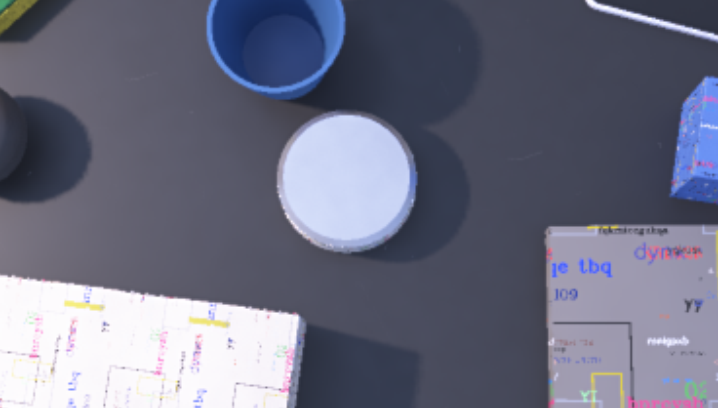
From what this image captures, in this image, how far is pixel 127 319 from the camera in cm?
94.9

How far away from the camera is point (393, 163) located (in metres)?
0.995

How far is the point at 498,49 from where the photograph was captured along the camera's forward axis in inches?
40.95

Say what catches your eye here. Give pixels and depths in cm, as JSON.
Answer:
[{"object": "book", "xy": [658, 381], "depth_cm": 98.3}]

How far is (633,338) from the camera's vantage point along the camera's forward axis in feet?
3.239

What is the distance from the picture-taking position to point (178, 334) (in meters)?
0.948

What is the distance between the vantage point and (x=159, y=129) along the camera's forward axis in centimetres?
103.6
